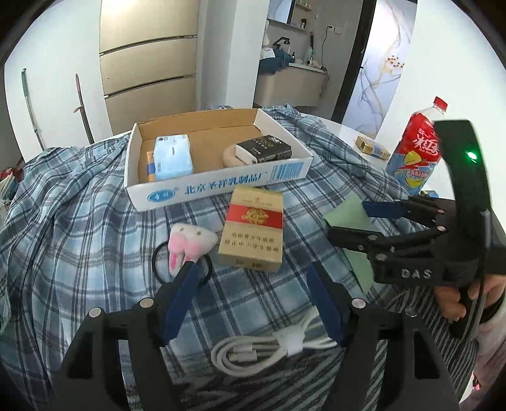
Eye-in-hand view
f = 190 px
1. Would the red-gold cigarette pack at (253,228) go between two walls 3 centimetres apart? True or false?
false
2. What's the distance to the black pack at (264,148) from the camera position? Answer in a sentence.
The camera is separated from the black pack at (264,148) by 24.5 centimetres.
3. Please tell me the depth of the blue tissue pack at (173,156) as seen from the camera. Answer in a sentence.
From where the picture was taken, the blue tissue pack at (173,156) is about 20.1 centimetres away.
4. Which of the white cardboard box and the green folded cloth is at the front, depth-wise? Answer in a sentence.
Checking the white cardboard box against the green folded cloth, the one with less depth is the green folded cloth.
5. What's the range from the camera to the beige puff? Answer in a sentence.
The z-distance from the camera to the beige puff is 26.4 centimetres.
